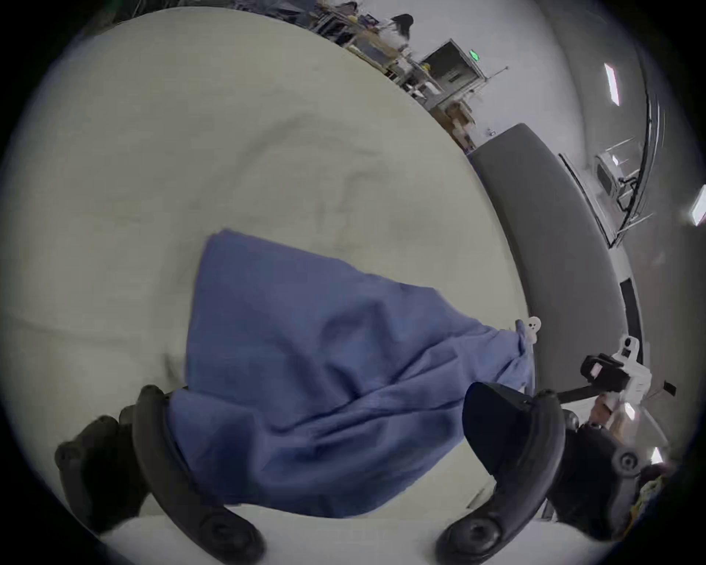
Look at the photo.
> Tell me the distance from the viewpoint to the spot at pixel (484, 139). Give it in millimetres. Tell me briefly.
I'd estimate 4954 millimetres.
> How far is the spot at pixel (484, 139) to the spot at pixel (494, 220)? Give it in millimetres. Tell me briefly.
Around 7194 millimetres.
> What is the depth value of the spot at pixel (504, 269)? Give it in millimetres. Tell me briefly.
That's 552 millimetres.
